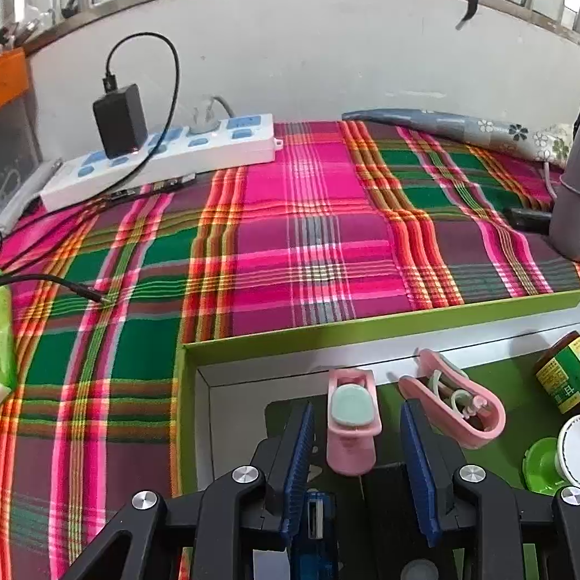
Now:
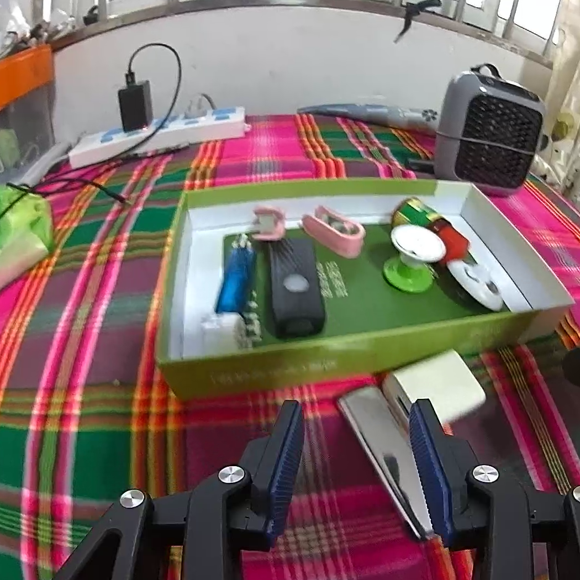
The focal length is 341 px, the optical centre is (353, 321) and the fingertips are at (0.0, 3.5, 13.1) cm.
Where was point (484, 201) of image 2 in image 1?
out of view
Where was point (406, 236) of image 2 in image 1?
[576, 451]
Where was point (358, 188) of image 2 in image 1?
[476, 315]
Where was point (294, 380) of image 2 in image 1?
out of view
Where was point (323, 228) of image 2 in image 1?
[438, 409]
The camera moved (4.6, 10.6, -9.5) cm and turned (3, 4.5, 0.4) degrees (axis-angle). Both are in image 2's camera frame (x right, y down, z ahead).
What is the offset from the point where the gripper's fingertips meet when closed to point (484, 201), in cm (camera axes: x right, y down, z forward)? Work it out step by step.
In image 1: out of view, so can't triangulate
Estimated depth ≈ 26.0 cm
Right of the camera ≈ 11.0 cm
Down from the camera ≈ -10.1 cm
Offset = (right, down, depth) − fingertips = (11.0, -10.1, 26.0) − (0.0, 3.5, 13.1) = (11.0, -13.6, 12.9) cm
Would closing now pinch that exact spot? no
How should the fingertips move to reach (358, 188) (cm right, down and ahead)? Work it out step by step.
In image 1: (476, 315)
Lens distortion: small
Corrected for the turn = (476, 315) rotated by (-3, -4.5, -0.4) degrees = (447, 332)
Parallax in y = 332 − 188 = 144 px
Pixels from centre = 332 − 321 = 11 px
Depth = (focal length × move down − pixels from centre × move ahead) ÷ parallax = (341 × 10.6 − 11 × (-9.5)) ÷ 144 = (3614.6 − (-104.5)) ÷ 144 = 3719.1 ÷ 144 = 25.8 cm
Right of the camera ≈ 0.3 cm
Down from the camera ≈ -10.6 cm
Offset = (right, down, depth) − fingertips = (0.3, -10.6, 25.8) − (0.0, 3.5, 13.1) = (0.3, -14.1, 12.7) cm
Would closing now pinch that exact spot? no
